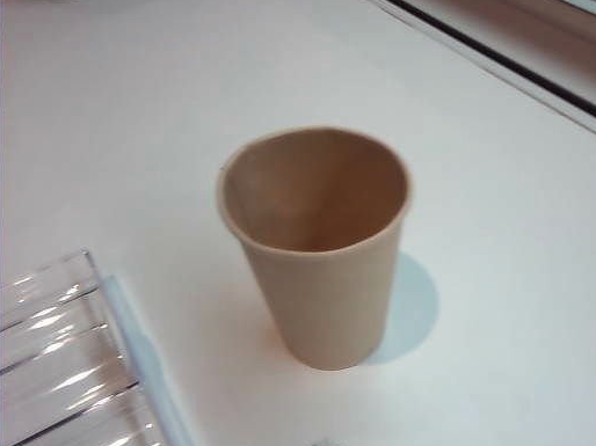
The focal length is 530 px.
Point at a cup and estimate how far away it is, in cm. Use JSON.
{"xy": [314, 198], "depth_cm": 24.1}
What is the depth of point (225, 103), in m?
0.41
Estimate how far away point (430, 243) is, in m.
0.30
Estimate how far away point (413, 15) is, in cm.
50.8
